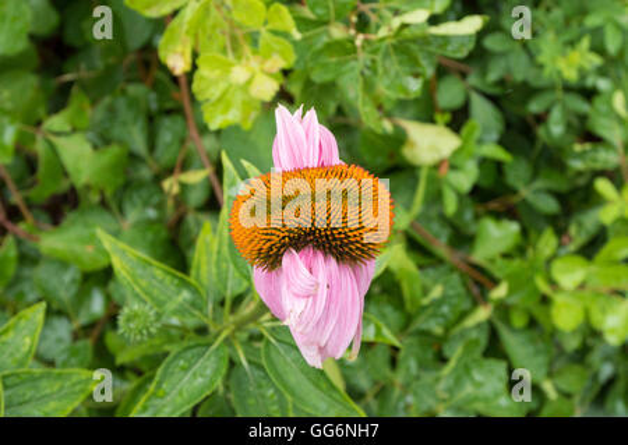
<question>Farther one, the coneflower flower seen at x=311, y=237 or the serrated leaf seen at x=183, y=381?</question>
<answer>The serrated leaf, I'd say.</answer>
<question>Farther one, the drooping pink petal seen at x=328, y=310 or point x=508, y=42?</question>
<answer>Point x=508, y=42, I'd say.</answer>
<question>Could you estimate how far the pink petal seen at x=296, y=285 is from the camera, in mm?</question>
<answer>266 mm.</answer>
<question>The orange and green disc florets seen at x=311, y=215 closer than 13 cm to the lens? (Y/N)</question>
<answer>N</answer>
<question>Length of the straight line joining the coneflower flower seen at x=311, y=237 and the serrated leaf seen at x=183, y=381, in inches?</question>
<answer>3.7 in</answer>
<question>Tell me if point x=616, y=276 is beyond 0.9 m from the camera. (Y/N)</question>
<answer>N</answer>
